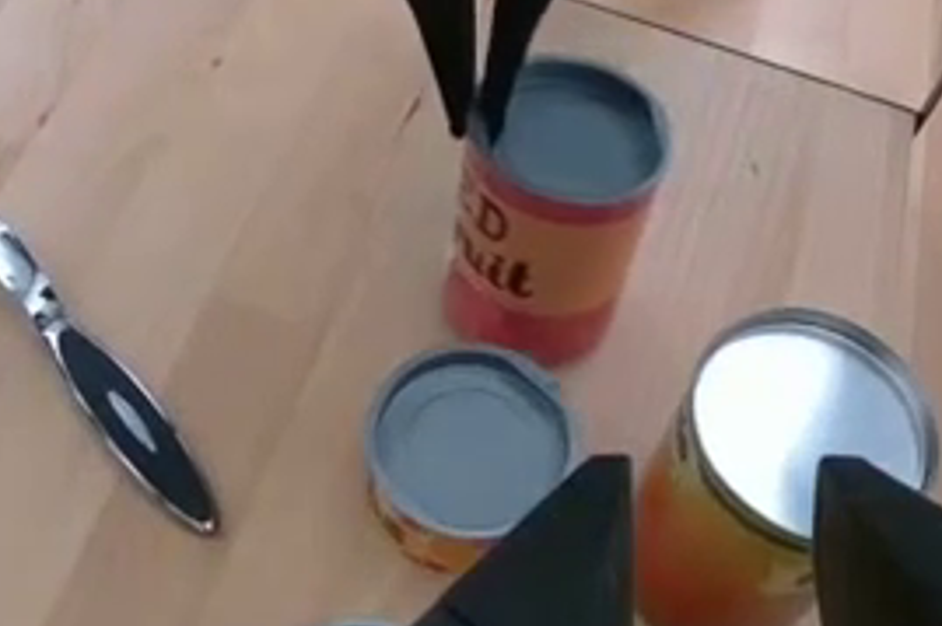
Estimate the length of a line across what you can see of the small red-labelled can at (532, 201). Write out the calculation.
Real span ≈ 5.7 cm
Edge pixels: (462, 178), (638, 237)
Apparent span = √((638 − 462)² + (237 − 178)²) = 186 px
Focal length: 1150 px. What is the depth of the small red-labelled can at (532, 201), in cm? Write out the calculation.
Distance = focal length × real span / apparent span = 1150 × 5.7 / 186 = 35.2 cm
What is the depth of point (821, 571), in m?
0.10
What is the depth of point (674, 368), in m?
0.41
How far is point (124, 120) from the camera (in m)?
0.48
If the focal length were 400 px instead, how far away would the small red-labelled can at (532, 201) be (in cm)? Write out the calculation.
Distance = focal length × real span / apparent span = 400 × 5.7 / 186 = 12.3 cm
